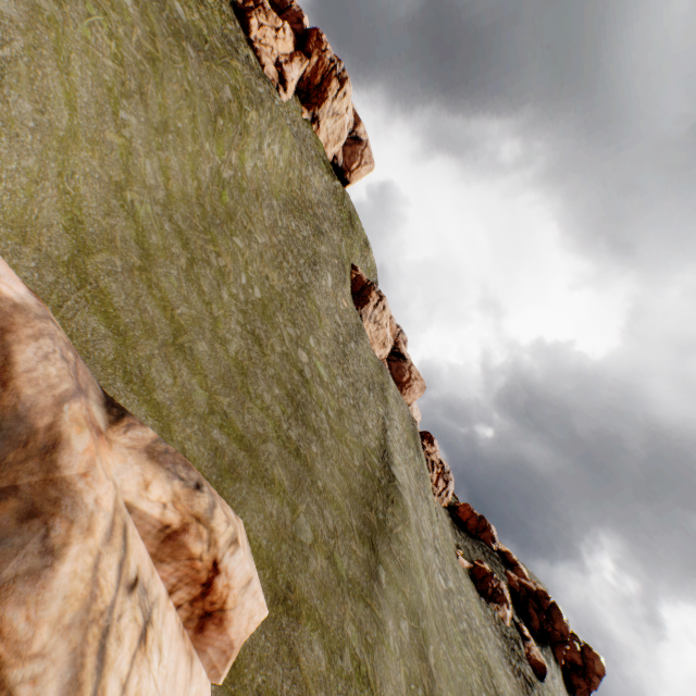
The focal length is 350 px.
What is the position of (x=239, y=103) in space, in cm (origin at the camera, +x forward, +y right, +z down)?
(2584, -804, -1813)

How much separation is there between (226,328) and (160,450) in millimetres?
11003

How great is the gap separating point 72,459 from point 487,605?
52672 millimetres

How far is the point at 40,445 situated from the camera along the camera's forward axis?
4.95 meters

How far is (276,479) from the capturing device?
15242 millimetres

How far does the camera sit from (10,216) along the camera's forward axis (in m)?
8.56

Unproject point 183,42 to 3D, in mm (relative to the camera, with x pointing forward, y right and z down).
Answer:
(19797, -9373, -17353)

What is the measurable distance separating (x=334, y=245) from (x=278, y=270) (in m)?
25.5

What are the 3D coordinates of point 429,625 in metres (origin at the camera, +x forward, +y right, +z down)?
(20.73, 4.83, 16.56)

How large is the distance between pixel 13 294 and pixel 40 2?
34.6ft

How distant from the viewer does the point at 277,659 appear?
10.1 metres

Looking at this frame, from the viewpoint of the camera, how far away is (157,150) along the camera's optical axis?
16.0 metres

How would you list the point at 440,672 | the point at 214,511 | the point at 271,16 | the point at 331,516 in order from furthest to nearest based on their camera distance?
the point at 271,16, the point at 440,672, the point at 331,516, the point at 214,511

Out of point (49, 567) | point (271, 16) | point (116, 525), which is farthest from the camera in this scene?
point (271, 16)

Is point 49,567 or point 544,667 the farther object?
point 544,667

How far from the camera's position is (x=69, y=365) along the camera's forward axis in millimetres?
5789

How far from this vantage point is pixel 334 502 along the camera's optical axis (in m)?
18.5

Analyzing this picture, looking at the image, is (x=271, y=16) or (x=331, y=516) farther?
(x=271, y=16)

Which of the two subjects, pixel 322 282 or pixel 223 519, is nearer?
pixel 223 519

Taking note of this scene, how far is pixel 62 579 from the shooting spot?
14.1 ft

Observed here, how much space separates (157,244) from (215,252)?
204 inches

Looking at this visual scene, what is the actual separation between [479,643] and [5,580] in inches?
1602

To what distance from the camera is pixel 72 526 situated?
15.5 feet
